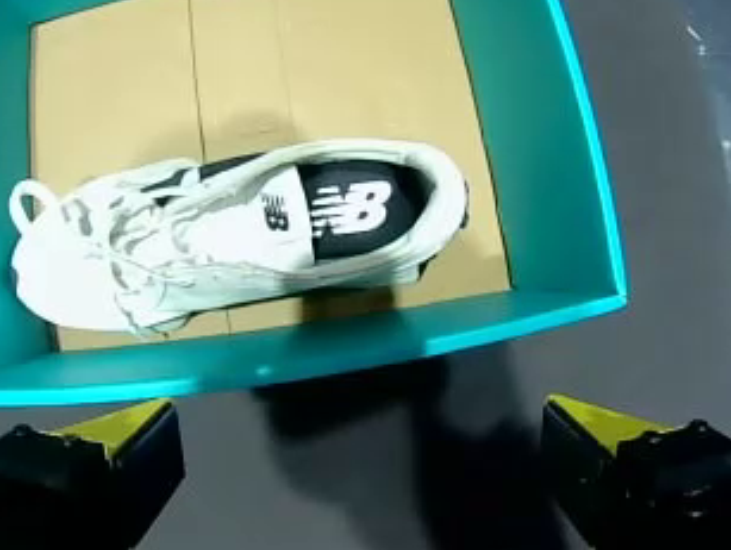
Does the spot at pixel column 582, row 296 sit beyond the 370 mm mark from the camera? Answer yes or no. No
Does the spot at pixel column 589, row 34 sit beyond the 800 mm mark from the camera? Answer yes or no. No
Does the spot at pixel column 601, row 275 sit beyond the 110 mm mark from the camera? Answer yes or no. Yes
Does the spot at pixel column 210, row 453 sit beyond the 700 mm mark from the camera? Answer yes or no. No
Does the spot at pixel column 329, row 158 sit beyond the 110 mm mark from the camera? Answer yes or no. Yes
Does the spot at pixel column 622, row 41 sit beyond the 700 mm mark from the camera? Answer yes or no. No
